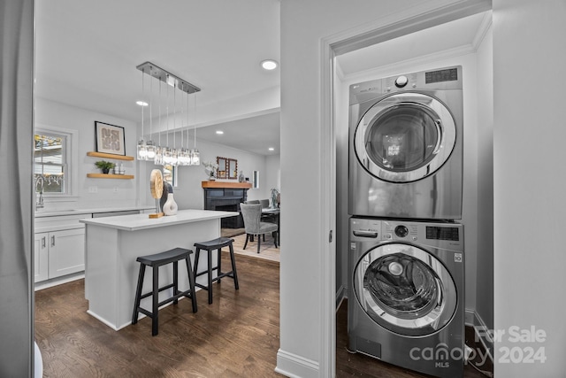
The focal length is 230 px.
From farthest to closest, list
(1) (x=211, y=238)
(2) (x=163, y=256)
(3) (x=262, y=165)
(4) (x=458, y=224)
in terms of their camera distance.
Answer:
(3) (x=262, y=165), (1) (x=211, y=238), (2) (x=163, y=256), (4) (x=458, y=224)

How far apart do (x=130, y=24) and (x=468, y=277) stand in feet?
11.0

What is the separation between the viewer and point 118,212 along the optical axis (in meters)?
3.63

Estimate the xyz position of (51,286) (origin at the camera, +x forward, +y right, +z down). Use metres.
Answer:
(2.88, -2.86, 1.20)

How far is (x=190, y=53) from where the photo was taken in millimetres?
2174

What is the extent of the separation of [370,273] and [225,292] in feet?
5.86

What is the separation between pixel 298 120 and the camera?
4.70 feet

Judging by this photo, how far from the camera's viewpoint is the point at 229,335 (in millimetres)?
1874

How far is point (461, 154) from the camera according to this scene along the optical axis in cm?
139

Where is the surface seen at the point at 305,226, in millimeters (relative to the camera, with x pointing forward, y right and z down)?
(1414, 137, 226)

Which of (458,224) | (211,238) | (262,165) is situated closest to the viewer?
(458,224)

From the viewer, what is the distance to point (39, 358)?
0.57 m

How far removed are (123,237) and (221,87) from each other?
2019mm

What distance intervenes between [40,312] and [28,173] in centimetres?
288

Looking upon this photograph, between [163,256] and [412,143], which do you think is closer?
[412,143]

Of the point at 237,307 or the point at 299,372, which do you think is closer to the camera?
the point at 299,372

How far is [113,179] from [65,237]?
1288 mm

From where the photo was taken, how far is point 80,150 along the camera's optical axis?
11.9ft

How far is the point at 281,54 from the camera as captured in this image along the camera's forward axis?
1503 millimetres

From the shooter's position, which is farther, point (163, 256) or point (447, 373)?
point (163, 256)

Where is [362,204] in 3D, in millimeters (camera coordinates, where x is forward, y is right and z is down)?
(1602, 544, 103)

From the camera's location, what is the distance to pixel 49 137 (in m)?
3.37

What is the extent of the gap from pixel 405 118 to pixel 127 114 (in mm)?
4265
